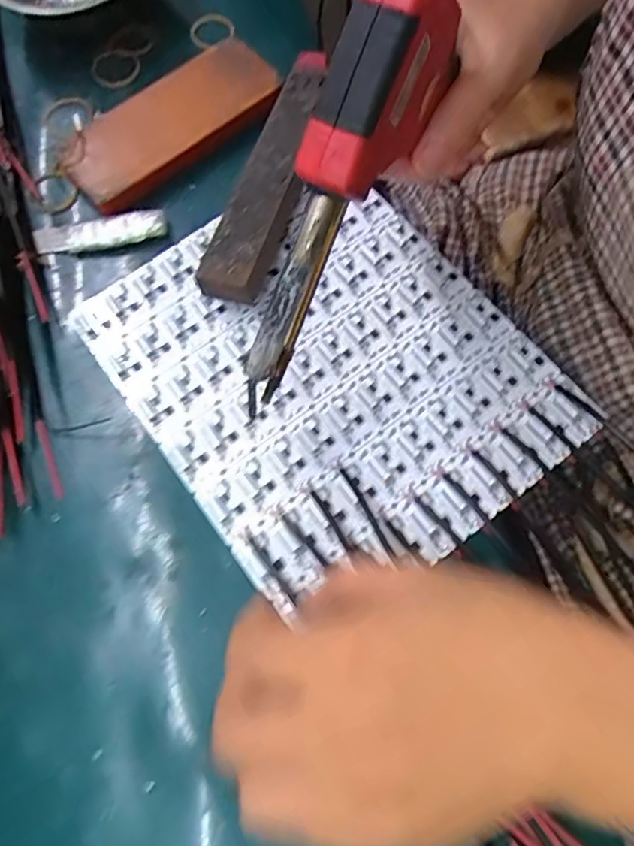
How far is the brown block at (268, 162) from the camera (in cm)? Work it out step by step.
Edges: (326, 54), (214, 298)
Real size ≈ 16.5 cm
Size in the image = sqrt((326 - 214)^2 + (298 - 54)^2) = 268 px
Focal length ≈ 590 px
Distance from the camera = focal length * real size / size in the image = 590 * 16.5 / 268 = 36.3 cm
